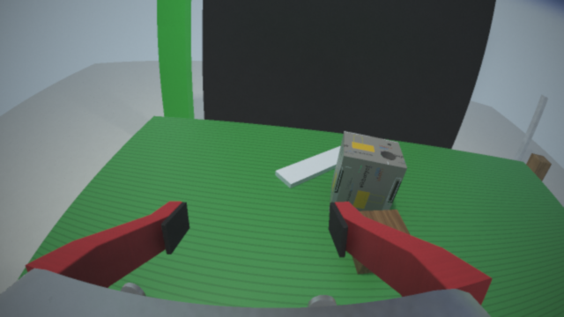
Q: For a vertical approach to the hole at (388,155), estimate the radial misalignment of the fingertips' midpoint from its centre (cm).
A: 19
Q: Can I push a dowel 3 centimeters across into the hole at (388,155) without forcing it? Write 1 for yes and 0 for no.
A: 0
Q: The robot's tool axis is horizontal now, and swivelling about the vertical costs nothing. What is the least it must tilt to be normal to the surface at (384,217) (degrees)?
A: 90
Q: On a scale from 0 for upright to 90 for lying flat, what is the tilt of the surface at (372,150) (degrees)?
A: 90
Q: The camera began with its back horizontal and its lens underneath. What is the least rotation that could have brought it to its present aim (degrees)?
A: 57
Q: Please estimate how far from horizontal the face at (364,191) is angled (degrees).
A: 90
